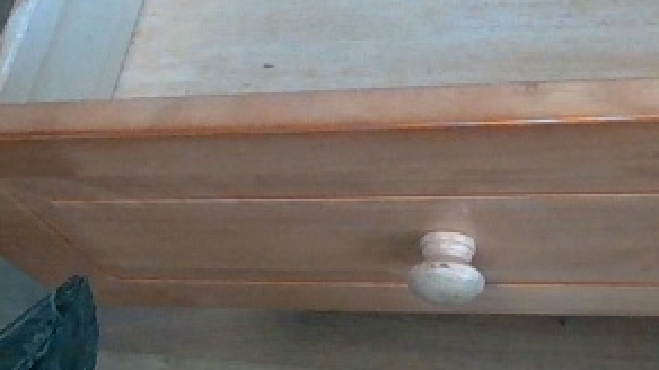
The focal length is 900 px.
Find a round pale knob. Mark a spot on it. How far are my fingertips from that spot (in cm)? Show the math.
Where the fingertips would meet: at (444, 301), depth ~ 10.0 cm
Round pale knob: at (445, 280), depth ~ 28.4 cm
Forward = object depth - fingertip depth = 28.4 - 10.0 = 18.4 cm
Right of the fingertips ~ 1.5 cm
Down from the fingertips ~ 3.5 cm
Distance = sqrt(forward**2 + right**2 + down**2) = sqrt(18.4**2 + 1.5**2 + 3.5**2) = 18.8 cm
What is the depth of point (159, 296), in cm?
38.1
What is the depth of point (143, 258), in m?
0.347
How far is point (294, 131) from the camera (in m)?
0.253
